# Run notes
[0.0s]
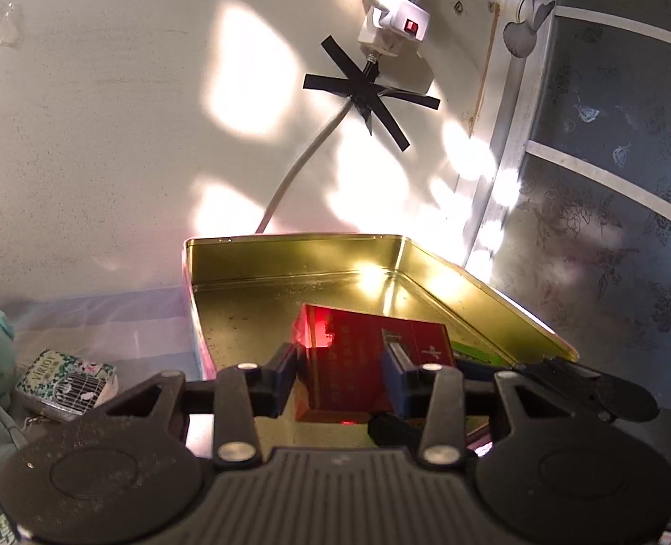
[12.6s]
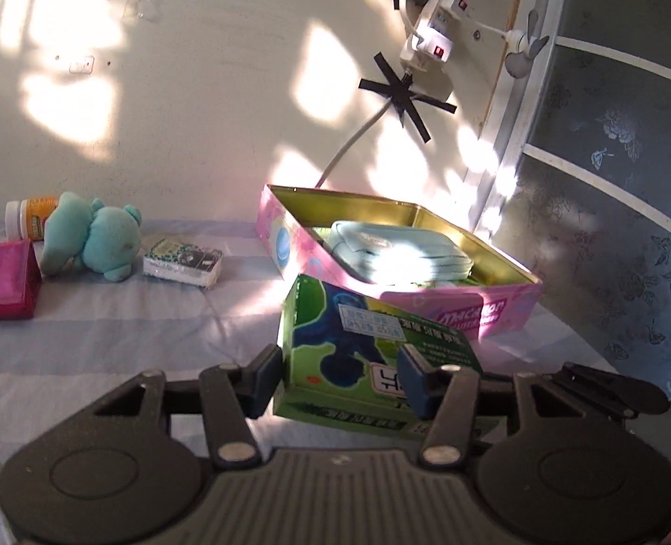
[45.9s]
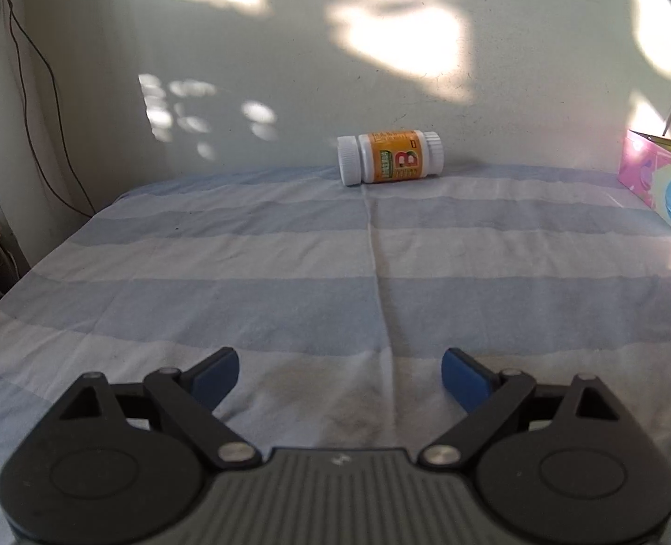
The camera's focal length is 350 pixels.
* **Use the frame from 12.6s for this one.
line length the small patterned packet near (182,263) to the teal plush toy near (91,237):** 102 millimeters
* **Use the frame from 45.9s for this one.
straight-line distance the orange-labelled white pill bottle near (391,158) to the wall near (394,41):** 149 millimeters
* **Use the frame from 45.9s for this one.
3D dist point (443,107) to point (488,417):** 388 millimeters
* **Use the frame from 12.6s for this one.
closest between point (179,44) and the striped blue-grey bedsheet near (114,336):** the striped blue-grey bedsheet near (114,336)
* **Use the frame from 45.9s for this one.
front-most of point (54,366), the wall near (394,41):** point (54,366)
